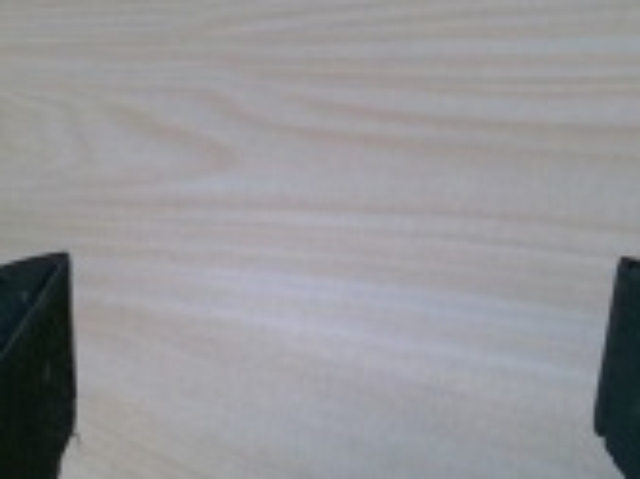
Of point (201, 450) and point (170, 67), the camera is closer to point (201, 450).
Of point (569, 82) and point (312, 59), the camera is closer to point (569, 82).
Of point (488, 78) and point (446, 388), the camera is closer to point (446, 388).
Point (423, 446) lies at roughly 159 mm from the camera.
